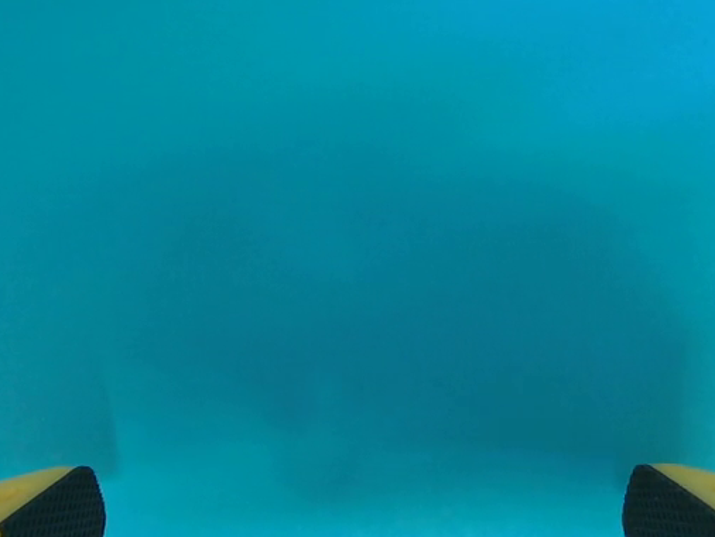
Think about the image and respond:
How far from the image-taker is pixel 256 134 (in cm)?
8.4

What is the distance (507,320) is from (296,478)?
4.8cm

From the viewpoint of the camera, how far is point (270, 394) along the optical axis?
0.097 metres

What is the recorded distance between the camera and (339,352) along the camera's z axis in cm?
9.4

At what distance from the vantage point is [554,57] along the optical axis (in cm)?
7.9

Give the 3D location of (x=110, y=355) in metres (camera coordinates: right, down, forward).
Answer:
(-0.043, 0.015, 0.096)

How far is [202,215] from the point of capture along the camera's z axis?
8.9 cm

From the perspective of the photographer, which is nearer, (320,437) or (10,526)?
(10,526)

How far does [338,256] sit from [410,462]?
0.040 m

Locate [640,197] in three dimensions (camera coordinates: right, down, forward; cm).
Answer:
(4.3, -1.1, 8.4)

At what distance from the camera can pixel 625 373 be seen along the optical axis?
0.093 metres

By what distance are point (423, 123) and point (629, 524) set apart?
7.4 centimetres

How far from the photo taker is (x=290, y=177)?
0.086 meters

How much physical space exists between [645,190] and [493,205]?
0.023 m

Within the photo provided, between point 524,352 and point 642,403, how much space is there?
23 millimetres

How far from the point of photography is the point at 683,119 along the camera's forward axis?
8.0 cm

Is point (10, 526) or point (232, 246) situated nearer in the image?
point (10, 526)

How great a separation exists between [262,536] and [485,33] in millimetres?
96

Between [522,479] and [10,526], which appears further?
[522,479]

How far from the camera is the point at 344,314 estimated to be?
3.63 inches

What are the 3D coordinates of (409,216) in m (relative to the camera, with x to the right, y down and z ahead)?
(0.008, -0.008, 0.087)
